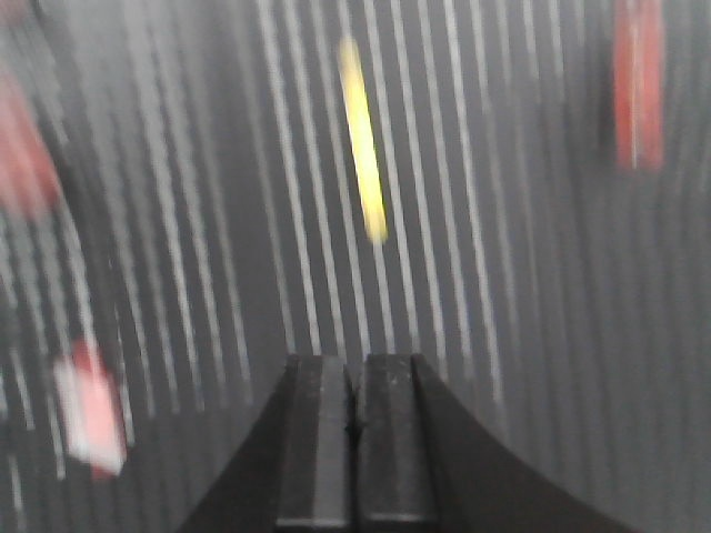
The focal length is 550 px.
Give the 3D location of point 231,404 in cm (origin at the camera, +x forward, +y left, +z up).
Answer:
(37.2, 8.3, -10.5)

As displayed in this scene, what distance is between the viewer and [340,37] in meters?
0.369

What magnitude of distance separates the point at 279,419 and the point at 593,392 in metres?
0.328

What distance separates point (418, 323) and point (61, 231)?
0.811 feet

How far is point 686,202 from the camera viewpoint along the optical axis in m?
0.362

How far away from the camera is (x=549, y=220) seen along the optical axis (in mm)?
365

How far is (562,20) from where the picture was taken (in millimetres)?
364

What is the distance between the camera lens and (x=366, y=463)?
8.2 centimetres

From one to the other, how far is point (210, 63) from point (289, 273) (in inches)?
5.92

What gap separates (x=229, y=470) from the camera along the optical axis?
0.255 ft

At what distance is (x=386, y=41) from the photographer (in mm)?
367

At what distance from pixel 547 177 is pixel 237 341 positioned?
0.233 m

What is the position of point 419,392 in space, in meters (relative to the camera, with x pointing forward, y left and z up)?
(0.099, -0.011, -0.026)

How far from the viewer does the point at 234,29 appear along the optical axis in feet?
1.219

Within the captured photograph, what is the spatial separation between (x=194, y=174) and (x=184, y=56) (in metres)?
0.080

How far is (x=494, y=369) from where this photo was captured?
366 mm

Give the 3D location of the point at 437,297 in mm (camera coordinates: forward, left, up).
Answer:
(367, -54, -32)

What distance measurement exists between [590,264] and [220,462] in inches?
10.96
